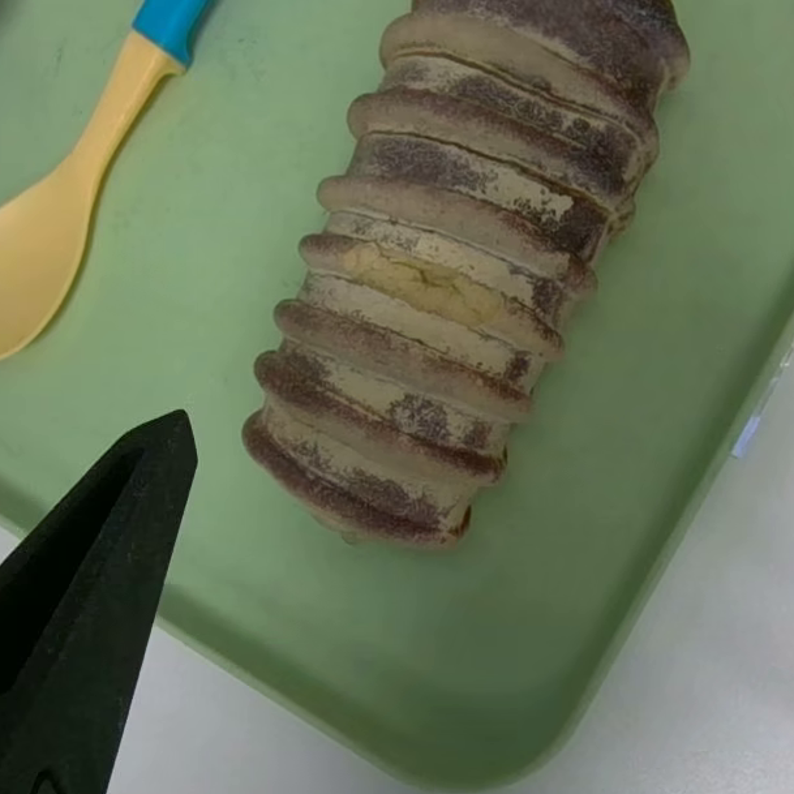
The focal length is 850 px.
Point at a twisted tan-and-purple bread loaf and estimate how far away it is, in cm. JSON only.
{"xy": [477, 204], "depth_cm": 17.7}
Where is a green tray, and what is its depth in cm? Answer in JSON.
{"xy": [437, 653], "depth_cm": 22.0}
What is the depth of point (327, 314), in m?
0.184
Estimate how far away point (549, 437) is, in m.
0.216
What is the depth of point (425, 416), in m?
0.183
